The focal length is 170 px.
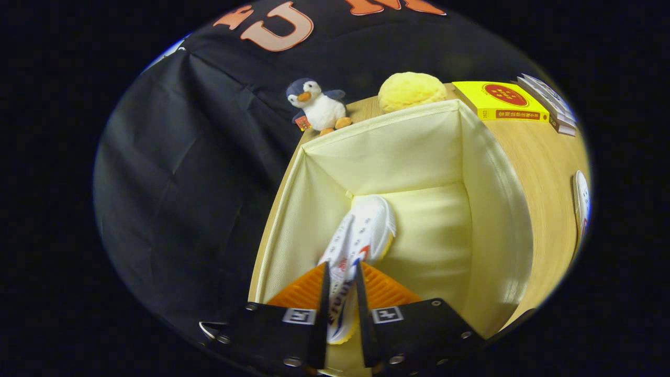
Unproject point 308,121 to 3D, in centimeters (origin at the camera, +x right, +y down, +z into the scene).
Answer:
(-9.5, -24.6, 45.0)

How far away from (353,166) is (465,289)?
24.6 centimetres

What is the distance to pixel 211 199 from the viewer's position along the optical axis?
0.57 metres

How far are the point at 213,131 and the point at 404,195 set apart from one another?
0.80 meters

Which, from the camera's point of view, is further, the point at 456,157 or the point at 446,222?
the point at 446,222

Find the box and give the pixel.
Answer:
[492, 209]

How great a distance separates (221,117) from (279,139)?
336mm

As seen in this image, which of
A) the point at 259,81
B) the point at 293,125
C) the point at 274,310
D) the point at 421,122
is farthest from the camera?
the point at 293,125

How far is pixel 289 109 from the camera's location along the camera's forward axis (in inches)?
27.85

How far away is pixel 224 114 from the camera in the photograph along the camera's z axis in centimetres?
57.0

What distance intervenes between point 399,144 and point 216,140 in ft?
2.49

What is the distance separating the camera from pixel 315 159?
0.717 ft

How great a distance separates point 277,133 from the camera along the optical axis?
0.77 metres

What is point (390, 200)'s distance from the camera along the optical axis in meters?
0.28

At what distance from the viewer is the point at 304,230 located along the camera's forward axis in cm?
19.3

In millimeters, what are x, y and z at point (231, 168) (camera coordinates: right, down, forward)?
(-486, -135, 644)

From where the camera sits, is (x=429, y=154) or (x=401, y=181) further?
(x=401, y=181)

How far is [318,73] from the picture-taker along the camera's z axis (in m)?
0.52
